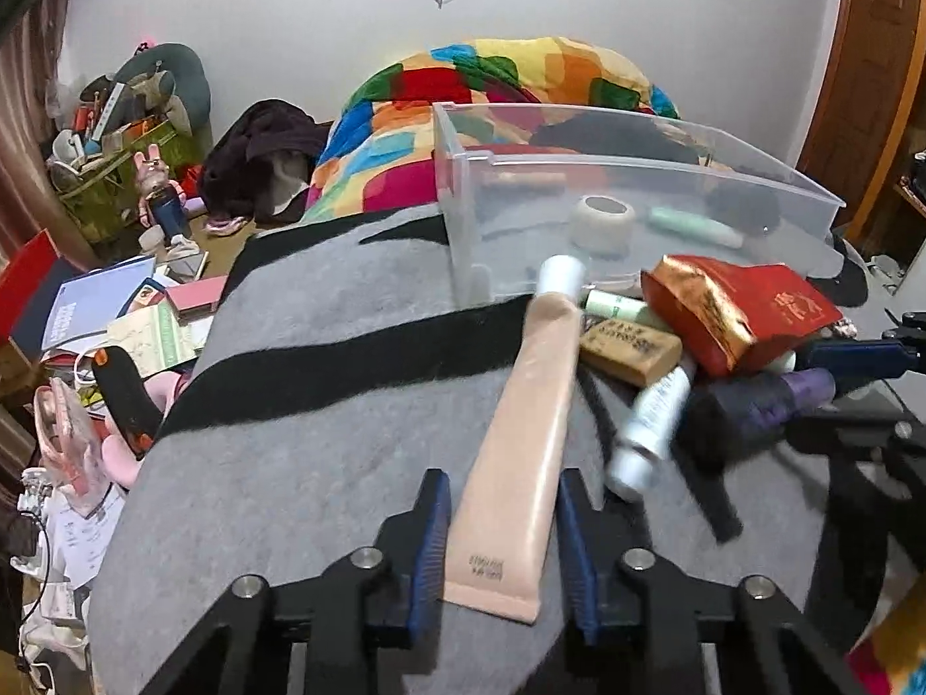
If the arm picks up the red foil packet at (735, 310) and sets it down on the peach cosmetic tube at (520, 461), is its sideways motion in the image rightward?
Answer:
no
Suppose a fan blew on the red foil packet at (735, 310) from the side that faces away from the centre of the picture. Which way would it get pushed, left or right?
Answer:
left
From the camera's view, does putting your hand on the right side of the peach cosmetic tube at (520, 461) and pushing move the peach cosmetic tube at (520, 461) toward the mint tube at (692, 228)?
Answer:
no
If one sentence says the tape roll is not left of centre and another says the tape roll is not right of centre, which sentence is correct, the second or the first?
Answer:
the first
